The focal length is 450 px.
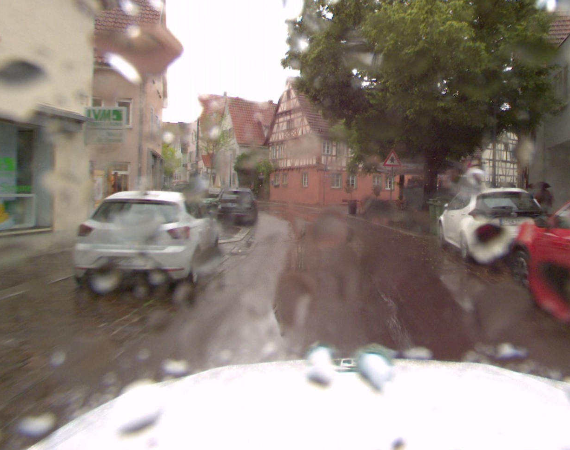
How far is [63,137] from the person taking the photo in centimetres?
1042

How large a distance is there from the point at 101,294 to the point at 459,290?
6.07 meters

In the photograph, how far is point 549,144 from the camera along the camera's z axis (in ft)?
55.1

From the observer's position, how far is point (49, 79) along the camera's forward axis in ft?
32.5

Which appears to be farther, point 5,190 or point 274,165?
point 274,165

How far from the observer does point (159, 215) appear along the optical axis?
6963 millimetres

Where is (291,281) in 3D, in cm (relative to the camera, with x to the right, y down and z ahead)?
(17, 89, 753)

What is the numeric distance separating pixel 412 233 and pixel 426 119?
4519 millimetres

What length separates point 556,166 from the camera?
1700 centimetres

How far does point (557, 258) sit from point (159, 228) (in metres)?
5.23

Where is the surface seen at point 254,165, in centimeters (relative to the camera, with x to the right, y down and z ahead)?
(-276, -609, 4680)

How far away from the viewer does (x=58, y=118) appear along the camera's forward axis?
9947 mm

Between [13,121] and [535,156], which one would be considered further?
[535,156]

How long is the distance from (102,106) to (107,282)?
5.49 metres

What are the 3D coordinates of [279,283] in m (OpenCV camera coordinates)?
(-0.03, 0.89, 7.30)

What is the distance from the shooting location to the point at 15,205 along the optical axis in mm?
10020

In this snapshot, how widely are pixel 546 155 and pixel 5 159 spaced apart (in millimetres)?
18210

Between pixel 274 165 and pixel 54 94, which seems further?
pixel 274 165

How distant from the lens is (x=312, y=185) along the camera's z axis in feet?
120

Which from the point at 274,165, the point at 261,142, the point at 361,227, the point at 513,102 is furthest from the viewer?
the point at 261,142

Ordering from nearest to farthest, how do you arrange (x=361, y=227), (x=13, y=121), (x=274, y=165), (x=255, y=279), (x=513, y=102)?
1. (x=255, y=279)
2. (x=13, y=121)
3. (x=513, y=102)
4. (x=361, y=227)
5. (x=274, y=165)

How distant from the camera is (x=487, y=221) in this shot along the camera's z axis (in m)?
8.32

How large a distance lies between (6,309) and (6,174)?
4.24m
